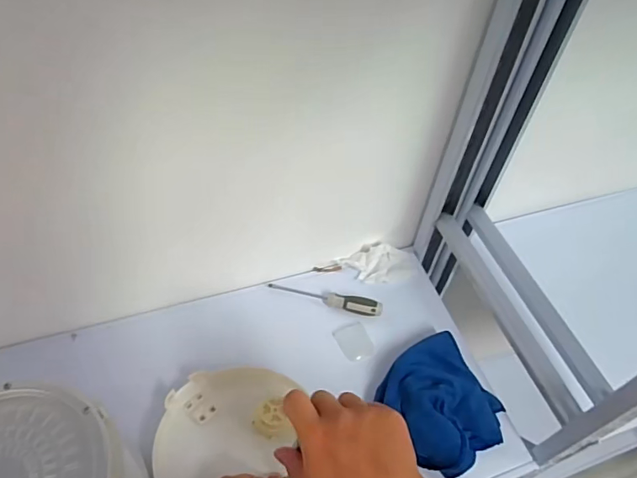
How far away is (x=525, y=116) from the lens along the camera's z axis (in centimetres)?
66.7

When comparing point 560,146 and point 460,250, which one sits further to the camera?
point 460,250

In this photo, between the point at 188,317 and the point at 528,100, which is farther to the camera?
the point at 188,317

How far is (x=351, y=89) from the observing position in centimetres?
70.5

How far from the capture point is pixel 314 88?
28.05 inches

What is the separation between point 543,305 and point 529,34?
1.221 feet

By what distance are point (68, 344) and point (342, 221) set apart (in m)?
0.47

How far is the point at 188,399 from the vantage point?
0.63 meters

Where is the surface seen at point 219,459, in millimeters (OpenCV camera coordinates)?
(-124, 275, 590)

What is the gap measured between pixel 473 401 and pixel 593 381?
0.16 meters

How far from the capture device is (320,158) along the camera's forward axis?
0.78 metres

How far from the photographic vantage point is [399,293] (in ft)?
2.64

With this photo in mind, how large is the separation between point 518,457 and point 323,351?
0.32 metres

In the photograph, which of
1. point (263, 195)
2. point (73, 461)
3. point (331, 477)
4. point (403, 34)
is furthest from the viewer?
point (263, 195)

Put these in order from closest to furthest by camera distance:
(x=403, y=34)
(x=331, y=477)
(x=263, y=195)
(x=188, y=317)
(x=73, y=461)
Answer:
(x=331, y=477) < (x=73, y=461) < (x=403, y=34) < (x=188, y=317) < (x=263, y=195)

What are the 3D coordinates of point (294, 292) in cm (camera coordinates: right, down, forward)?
(-3.8, 8.9, 79.0)

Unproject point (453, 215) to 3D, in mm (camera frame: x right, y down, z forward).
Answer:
(228, -40, 805)

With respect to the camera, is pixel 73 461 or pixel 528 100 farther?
pixel 528 100

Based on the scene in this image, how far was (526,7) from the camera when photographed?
54.8 centimetres

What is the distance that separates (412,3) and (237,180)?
0.37 m

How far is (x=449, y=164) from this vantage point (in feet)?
2.35

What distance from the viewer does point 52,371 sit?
70.7 centimetres

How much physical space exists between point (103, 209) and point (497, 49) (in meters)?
0.61
